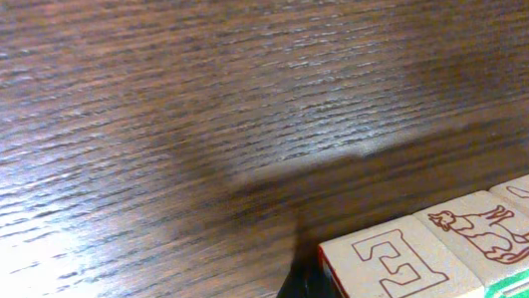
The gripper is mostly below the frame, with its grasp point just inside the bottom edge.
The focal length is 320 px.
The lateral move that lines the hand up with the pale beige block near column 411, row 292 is 2.5 cm to the right.
